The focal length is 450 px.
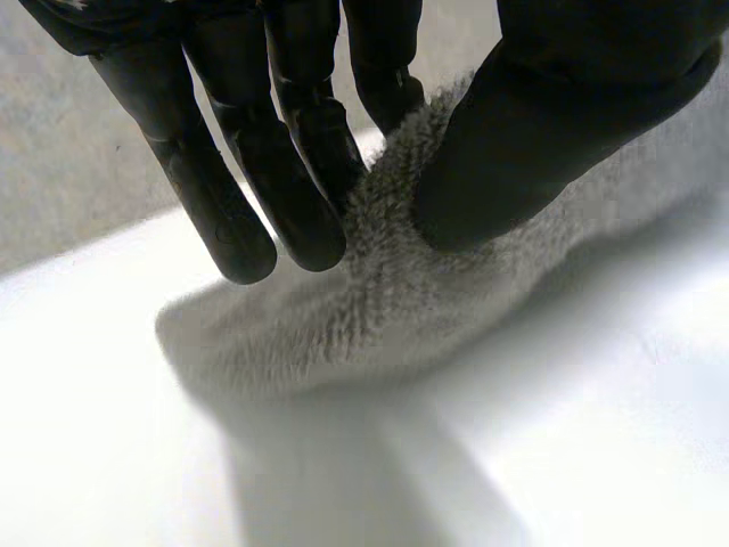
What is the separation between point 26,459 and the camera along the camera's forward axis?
0.271m

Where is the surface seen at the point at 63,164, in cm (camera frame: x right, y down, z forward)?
(-37.3, -13.9, 54.6)

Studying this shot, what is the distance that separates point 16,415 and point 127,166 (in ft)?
1.171

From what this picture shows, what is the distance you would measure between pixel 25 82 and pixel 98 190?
0.136 m

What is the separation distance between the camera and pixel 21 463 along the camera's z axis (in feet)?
0.889

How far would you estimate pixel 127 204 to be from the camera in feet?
1.939

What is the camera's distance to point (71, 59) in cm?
51.3

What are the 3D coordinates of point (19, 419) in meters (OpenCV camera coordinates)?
(-0.244, 0.101, 0.312)

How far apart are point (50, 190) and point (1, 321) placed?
0.555ft

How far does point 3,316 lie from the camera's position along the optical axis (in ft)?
1.646

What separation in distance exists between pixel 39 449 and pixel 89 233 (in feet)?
1.267

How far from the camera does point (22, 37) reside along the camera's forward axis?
1.600 feet

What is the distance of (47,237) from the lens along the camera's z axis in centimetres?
56.7

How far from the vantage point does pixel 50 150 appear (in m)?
0.535

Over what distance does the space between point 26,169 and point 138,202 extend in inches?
4.90

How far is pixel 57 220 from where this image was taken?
0.565 m

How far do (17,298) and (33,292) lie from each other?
0.020 m

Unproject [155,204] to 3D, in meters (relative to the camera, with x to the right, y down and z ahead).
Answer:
(-0.286, -0.099, 0.605)
